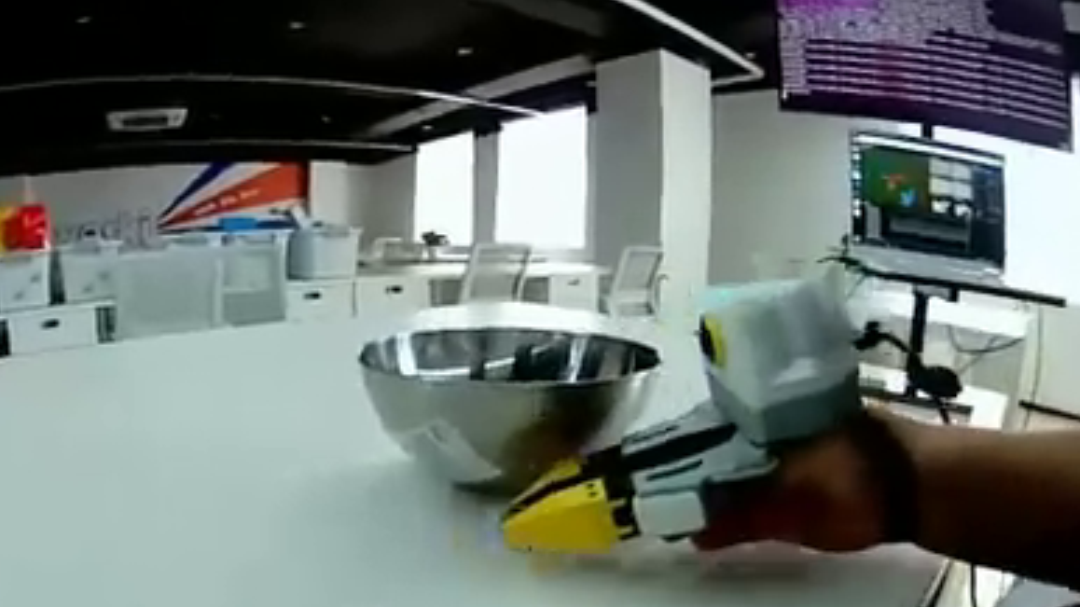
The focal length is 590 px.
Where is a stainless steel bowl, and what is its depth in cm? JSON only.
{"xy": [491, 404], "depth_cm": 30.9}
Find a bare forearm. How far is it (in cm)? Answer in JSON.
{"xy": [980, 507], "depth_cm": 22.0}
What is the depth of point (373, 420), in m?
0.54
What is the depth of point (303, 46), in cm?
408.8
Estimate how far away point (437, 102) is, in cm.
558.6
